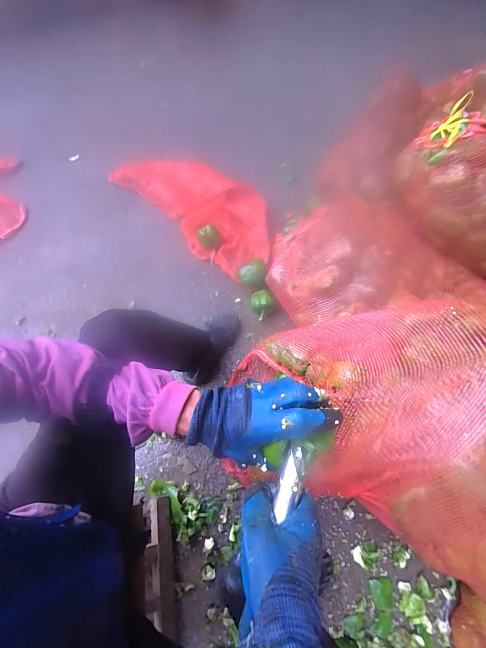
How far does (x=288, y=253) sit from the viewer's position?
32.35 inches

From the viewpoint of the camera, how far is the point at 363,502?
1.601ft

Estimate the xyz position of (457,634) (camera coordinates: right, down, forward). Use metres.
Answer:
(0.409, 0.592, 0.553)

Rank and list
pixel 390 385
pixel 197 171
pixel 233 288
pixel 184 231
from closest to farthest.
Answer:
pixel 390 385 → pixel 233 288 → pixel 184 231 → pixel 197 171

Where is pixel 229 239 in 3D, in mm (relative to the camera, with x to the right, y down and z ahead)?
(-47, -301, 1031)

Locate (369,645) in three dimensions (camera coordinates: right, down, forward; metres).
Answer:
(0.240, 0.611, 0.553)

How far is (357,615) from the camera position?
22.82 inches

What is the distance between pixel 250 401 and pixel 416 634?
26.24 inches

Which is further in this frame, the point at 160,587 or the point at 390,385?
the point at 160,587

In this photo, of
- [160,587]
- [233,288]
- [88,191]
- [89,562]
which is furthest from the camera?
[88,191]

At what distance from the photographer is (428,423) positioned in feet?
1.428

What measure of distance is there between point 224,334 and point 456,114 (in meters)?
0.737

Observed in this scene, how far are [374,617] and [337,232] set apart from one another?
0.841 m

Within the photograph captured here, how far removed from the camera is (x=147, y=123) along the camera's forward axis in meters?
1.183

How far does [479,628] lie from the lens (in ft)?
1.708

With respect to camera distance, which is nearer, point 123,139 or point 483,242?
point 483,242

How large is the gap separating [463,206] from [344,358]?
41.3 centimetres

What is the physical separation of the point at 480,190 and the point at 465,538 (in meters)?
0.623

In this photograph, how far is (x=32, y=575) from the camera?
8.22 inches

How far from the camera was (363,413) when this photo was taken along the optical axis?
51.7 centimetres

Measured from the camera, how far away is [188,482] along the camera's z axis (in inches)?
26.90

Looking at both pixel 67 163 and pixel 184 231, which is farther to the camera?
pixel 67 163

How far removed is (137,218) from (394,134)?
97.5 cm
